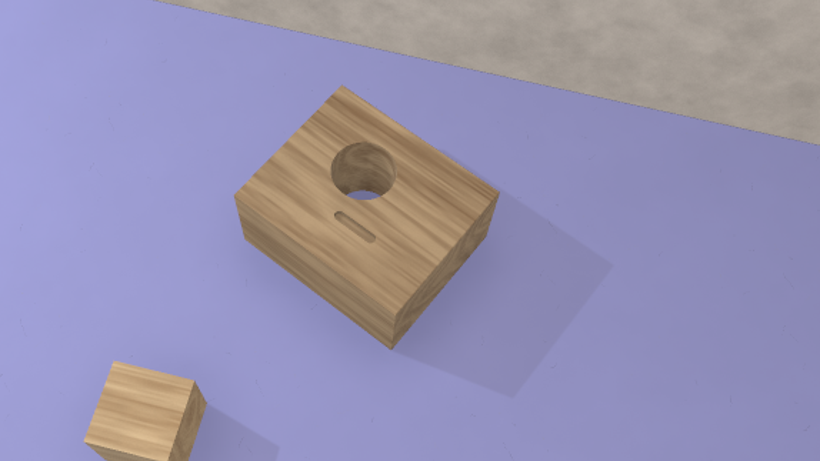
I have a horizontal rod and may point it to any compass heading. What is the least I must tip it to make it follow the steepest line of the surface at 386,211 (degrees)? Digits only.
0

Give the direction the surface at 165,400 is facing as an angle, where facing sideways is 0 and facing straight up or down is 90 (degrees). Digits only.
90

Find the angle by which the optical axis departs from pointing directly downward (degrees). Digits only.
27

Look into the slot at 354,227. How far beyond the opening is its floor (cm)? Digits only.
0.4

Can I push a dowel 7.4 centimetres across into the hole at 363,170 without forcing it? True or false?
False

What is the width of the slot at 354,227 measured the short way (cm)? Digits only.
0.7

